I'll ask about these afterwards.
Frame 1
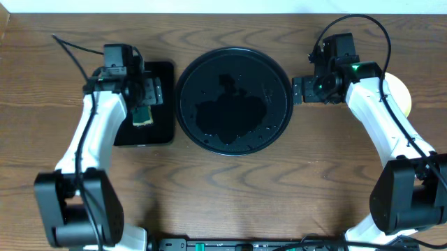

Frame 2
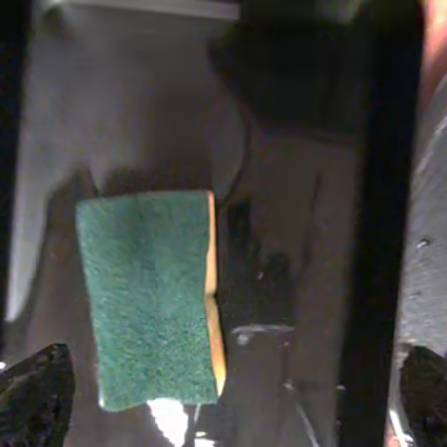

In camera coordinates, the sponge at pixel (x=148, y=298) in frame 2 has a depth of 16.7 centimeters.
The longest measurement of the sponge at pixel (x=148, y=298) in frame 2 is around 8.7 centimeters.
